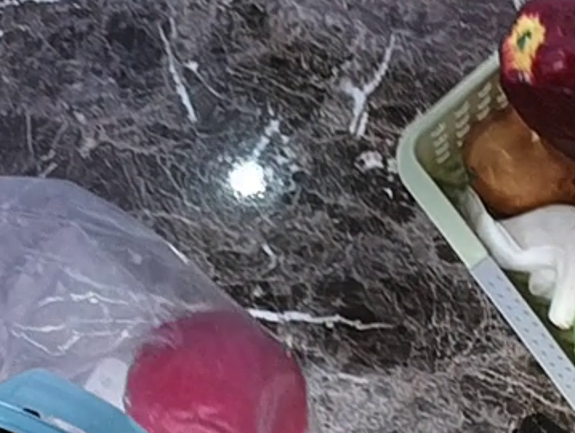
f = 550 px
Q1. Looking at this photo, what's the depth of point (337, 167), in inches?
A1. roughly 13.1 inches

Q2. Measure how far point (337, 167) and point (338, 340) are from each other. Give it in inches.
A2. roughly 4.1 inches

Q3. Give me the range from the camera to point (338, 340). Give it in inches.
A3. roughly 12.5 inches

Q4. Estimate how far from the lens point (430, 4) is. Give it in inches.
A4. roughly 12.9 inches

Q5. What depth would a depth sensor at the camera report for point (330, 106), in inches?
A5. roughly 13.3 inches

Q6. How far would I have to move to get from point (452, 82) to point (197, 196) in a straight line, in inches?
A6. roughly 7.0 inches

